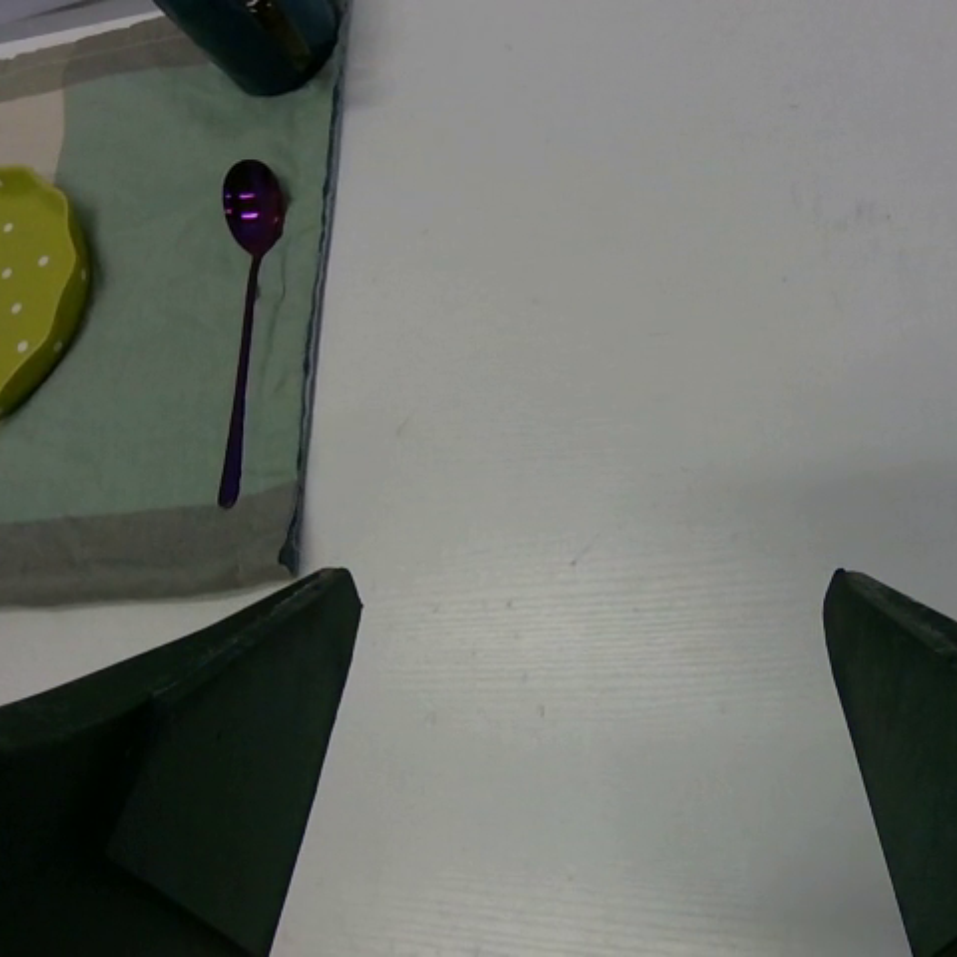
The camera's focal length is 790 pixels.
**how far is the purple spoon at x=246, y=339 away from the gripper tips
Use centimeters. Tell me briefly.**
The gap from the gripper tips to the purple spoon at x=246, y=339 is around 36.4 cm.

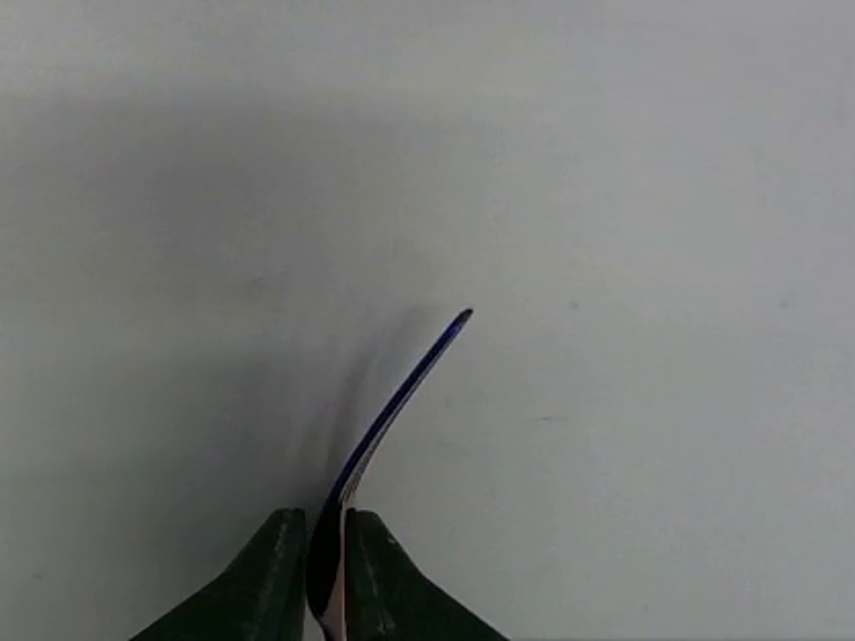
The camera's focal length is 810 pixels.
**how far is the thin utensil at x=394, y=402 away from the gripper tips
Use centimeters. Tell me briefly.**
The gap from the gripper tips to the thin utensil at x=394, y=402 is around 2.7 cm.

